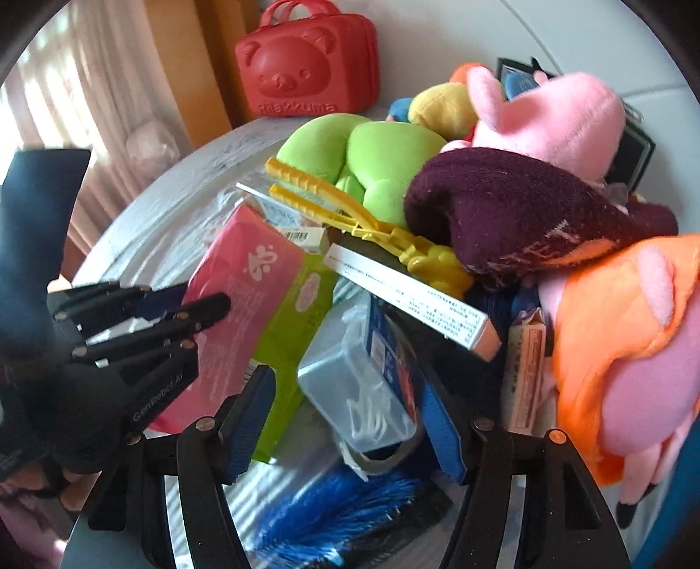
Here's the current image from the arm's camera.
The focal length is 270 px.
Range to the point at (x=222, y=347)? In mm, please.
=> 160 mm.
Find a blue brush. Give the pixel, then the depth in mm.
=> (x=333, y=512), 130 mm
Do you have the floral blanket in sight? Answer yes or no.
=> No.
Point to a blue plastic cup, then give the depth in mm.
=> Blue plastic cup not found.
